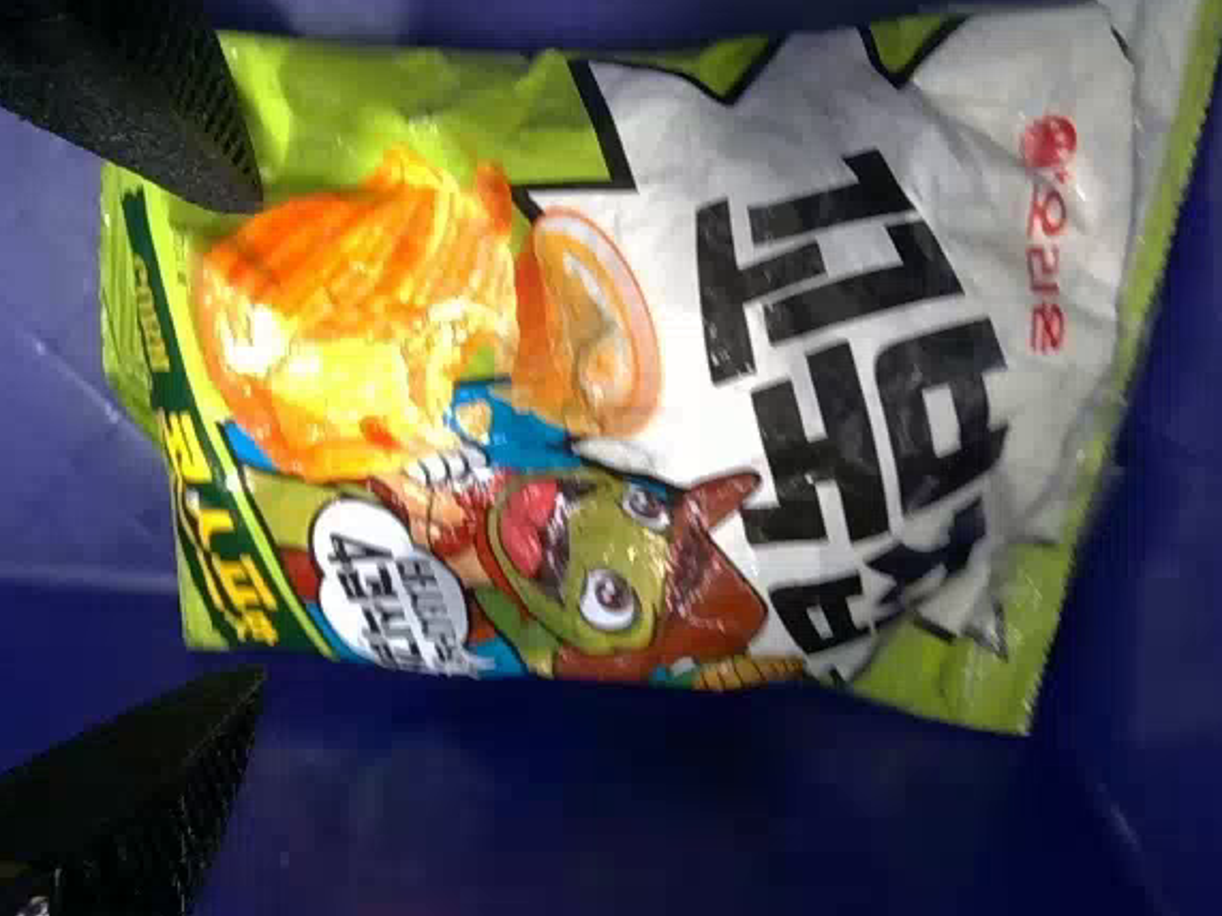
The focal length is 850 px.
| the snack bag at 705,367 physical width | 13.6 cm |
| the snack bag at 705,367 range from camera | 16.6 cm |
| true length of the snack bag at 705,367 | 22.5 cm |
